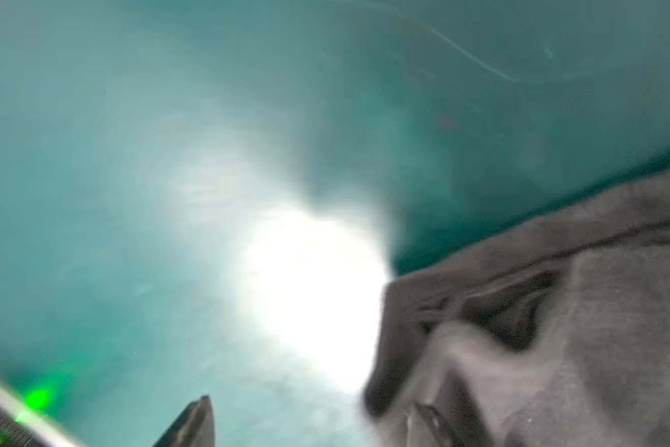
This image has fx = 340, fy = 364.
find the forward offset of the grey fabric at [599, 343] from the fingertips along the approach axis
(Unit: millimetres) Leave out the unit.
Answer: 38
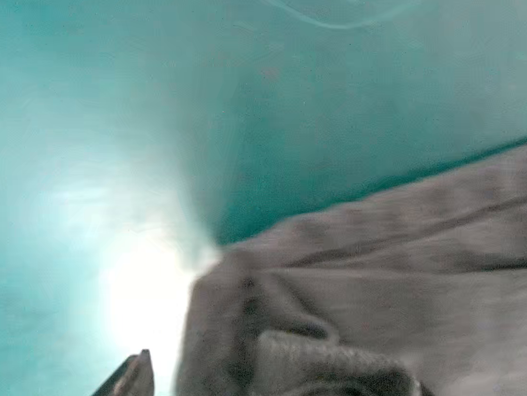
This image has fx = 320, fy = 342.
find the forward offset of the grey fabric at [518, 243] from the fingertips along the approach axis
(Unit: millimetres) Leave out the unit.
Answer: 42
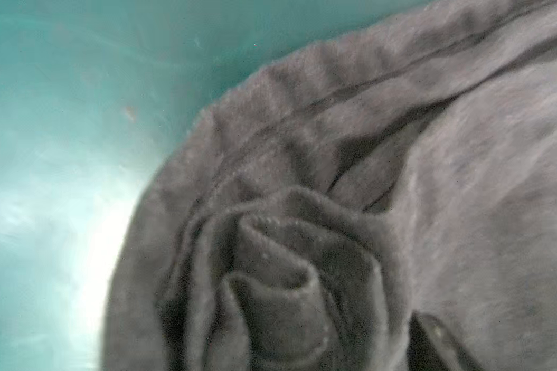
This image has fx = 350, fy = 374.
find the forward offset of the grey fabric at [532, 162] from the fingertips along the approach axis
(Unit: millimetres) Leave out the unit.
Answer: 58
